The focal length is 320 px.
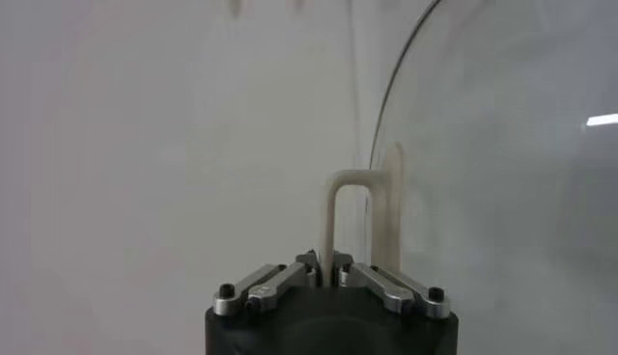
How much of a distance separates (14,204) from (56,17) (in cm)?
33.8

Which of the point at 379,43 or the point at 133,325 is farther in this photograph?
the point at 133,325

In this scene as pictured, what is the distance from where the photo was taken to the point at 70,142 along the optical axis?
561 millimetres

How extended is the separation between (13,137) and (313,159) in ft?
1.743

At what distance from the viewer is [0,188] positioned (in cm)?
55.7

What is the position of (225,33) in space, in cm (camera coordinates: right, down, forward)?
(-15.3, -26.1, 56.7)

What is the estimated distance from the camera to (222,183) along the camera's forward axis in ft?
1.909

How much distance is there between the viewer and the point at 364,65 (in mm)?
565

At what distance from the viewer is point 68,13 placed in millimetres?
548

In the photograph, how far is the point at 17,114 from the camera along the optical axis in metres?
0.552

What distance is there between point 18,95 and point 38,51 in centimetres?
8.5

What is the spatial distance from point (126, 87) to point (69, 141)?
5.51 inches

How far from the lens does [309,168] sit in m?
0.590

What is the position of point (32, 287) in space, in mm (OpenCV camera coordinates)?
(-506, 198, 572)

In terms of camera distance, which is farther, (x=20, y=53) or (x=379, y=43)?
(x=20, y=53)

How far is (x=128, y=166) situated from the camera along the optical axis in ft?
1.868

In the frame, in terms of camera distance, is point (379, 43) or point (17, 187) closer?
point (379, 43)

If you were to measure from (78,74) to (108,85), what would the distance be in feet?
0.177

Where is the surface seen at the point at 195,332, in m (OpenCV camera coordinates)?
(-0.217, 0.290, 0.596)

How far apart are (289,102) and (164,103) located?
22.3 cm

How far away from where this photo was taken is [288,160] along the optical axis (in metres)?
0.587
